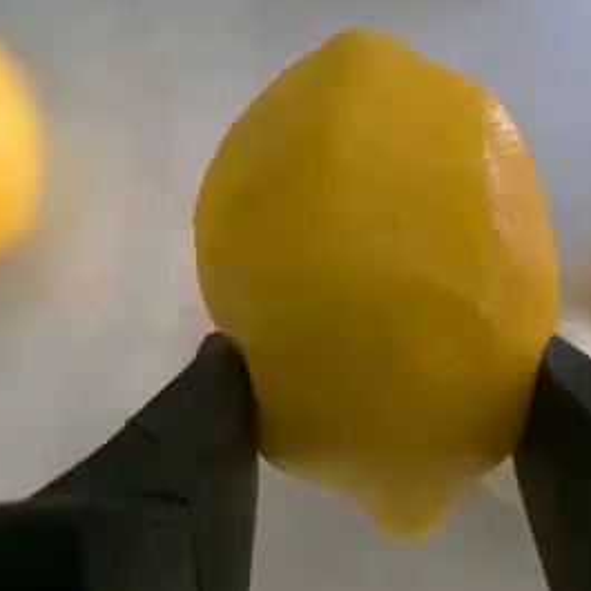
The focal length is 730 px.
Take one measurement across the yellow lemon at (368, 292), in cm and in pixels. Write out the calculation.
True span ≈ 5.4 cm
Endpoints: (270, 458), (485, 96)
Apparent span = √((485 − 270)² + (458 − 96)²) = 421 px
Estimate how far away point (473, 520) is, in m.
0.169
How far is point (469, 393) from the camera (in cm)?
8.5
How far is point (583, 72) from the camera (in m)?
0.210
